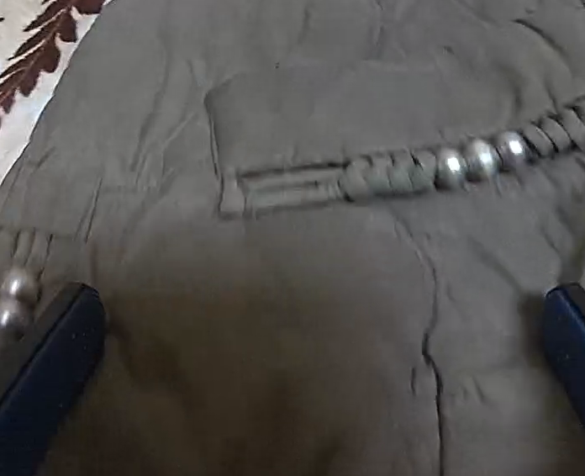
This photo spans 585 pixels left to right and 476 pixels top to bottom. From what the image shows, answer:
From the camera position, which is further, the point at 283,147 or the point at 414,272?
the point at 283,147

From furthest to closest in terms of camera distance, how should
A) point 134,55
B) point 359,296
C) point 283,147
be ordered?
point 134,55 > point 283,147 > point 359,296

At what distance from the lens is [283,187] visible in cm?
13.3

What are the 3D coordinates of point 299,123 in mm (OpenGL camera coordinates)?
(2, 32, -143)

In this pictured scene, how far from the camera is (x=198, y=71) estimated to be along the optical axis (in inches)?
6.12

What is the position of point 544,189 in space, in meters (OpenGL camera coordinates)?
(0.064, 0.010, -0.120)

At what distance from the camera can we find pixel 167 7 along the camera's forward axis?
175mm

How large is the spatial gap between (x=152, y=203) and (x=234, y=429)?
0.062 m

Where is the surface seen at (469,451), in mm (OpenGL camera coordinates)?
(34, -45, -95)

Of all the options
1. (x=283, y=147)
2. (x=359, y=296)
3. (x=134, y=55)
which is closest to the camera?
(x=359, y=296)

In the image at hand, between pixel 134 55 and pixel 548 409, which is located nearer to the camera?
pixel 548 409

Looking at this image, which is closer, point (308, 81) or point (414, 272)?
point (414, 272)

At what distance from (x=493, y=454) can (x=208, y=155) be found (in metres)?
0.102

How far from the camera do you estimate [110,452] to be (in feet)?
0.334

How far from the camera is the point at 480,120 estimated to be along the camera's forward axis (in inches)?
5.34

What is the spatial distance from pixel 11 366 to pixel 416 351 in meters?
0.081

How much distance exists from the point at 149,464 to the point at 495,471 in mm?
70

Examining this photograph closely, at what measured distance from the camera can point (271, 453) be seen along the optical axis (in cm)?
10.0

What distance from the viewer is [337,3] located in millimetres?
168

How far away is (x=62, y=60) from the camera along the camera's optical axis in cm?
21.3

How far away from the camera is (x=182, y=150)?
5.48 inches

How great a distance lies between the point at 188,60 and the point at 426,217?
91 mm

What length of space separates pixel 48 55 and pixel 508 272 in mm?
217
